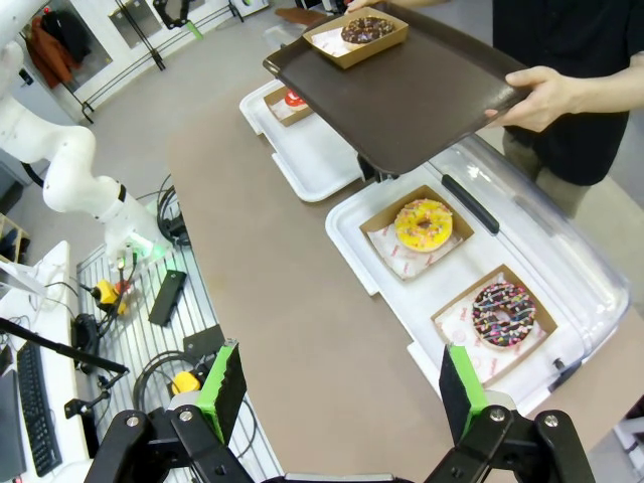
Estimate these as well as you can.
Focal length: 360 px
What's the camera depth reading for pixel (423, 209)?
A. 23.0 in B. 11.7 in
A.
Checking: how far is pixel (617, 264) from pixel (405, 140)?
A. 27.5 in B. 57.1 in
B.
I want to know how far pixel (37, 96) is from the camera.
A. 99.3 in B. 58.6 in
A.
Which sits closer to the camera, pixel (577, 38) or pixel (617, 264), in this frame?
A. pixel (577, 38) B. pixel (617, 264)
A.
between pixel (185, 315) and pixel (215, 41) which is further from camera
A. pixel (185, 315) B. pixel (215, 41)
B.
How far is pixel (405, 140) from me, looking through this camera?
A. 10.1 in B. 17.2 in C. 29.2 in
B.
